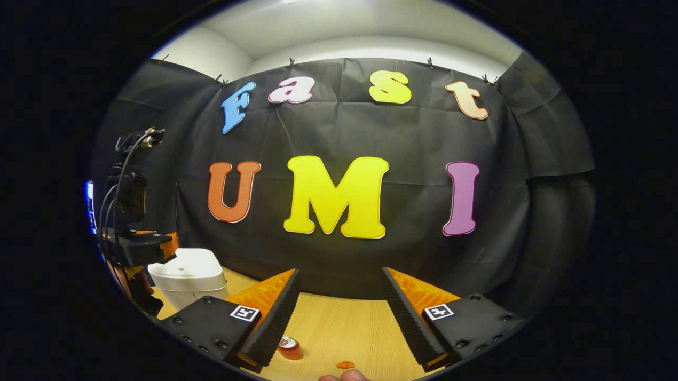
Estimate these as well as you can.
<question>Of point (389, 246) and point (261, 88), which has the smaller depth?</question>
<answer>Point (389, 246).</answer>
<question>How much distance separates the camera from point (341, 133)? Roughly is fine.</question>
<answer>0.60 metres.</answer>
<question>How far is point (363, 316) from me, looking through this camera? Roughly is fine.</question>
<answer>0.47 metres.</answer>
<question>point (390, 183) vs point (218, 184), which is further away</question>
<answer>Point (218, 184).</answer>
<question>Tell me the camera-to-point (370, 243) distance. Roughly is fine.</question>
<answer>0.54 metres.</answer>
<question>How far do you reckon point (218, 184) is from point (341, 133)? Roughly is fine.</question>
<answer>0.62 metres.</answer>
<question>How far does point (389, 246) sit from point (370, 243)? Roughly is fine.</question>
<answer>0.07 metres.</answer>
